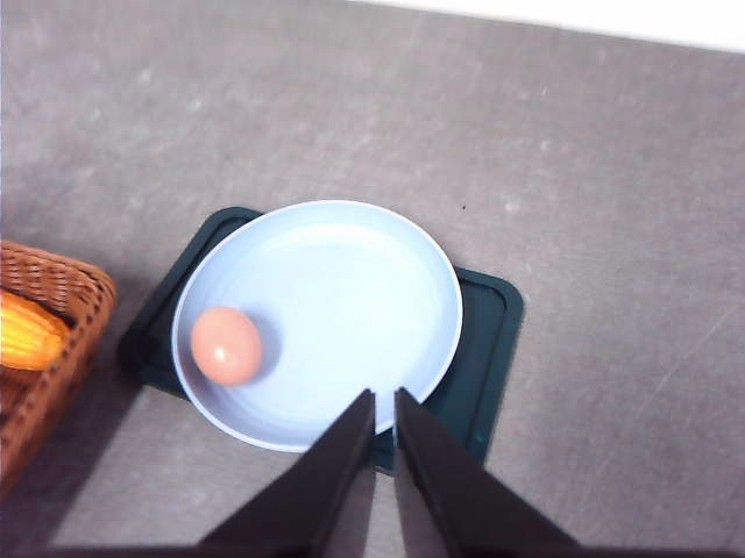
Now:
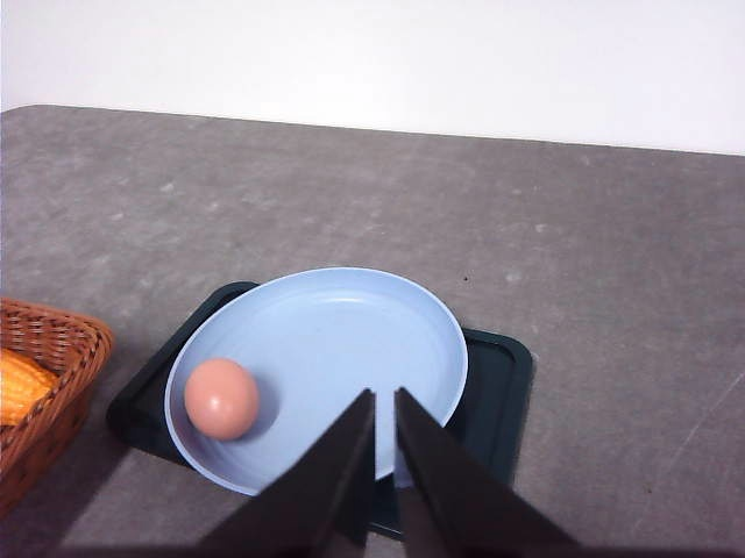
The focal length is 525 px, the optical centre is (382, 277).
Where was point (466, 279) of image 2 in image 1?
[464, 208]
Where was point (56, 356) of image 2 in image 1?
[58, 299]
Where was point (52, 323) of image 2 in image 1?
[51, 270]
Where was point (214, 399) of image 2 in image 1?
[219, 349]
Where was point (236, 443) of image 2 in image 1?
[243, 385]
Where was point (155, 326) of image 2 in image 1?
[152, 253]
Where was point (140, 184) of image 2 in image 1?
[113, 72]
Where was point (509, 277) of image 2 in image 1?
[508, 206]
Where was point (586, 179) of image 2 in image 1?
[599, 82]
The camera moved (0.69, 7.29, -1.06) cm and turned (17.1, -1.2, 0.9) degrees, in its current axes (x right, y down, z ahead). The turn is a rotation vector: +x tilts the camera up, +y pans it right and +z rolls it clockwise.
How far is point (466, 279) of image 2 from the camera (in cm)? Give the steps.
Match in image 1: (464, 208)
Lens distortion: small
Corrected for the turn = (464, 208) rotated by (-17.1, 1.2, -0.9) degrees = (476, 365)
Shift in y = 365 - 279 = 86 px
Pixels from centre = 365 - 277 = 88 px
Depth = (focal length * move down - pixels from centre * move ahead) / shift = (525 * 7.29 - 88 * (-1.06)) / 86 = (3827.25 - (-93.28)) / 86 = 3920.53 / 86 = 45.6 cm
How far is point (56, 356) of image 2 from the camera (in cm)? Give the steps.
Match in image 1: (58, 299)
Lens distortion: small
Corrected for the turn = (58, 299) rotated by (-17.1, 1.2, -0.9) degrees = (56, 467)
Shift in y = 467 - 356 = 111 px
Pixels from centre = 467 - 277 = 190 px
Depth = (focal length * move down - pixels from centre * move ahead) / shift = (525 * 7.29 - 190 * (-1.06)) / 111 = (3827.25 - (-201.4)) / 111 = 4028.65 / 111 = 36.3 cm
